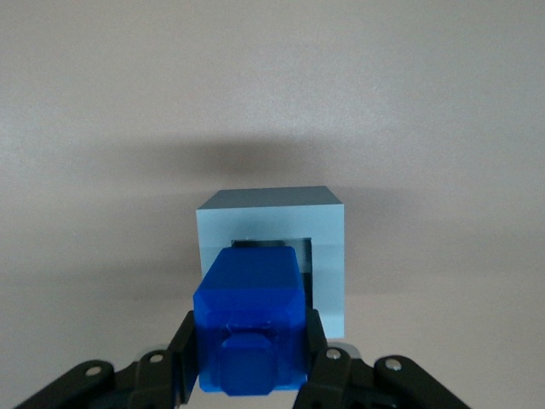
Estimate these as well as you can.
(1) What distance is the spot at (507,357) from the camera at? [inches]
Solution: 12.0 inches
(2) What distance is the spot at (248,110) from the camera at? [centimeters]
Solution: 26.5 centimeters
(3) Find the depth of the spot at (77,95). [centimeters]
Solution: 26.4 centimeters
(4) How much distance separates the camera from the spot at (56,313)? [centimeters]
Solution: 29.9 centimeters
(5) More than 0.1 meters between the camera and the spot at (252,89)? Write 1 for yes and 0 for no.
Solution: 1
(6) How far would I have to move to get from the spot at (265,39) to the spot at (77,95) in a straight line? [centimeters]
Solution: 15.8 centimeters
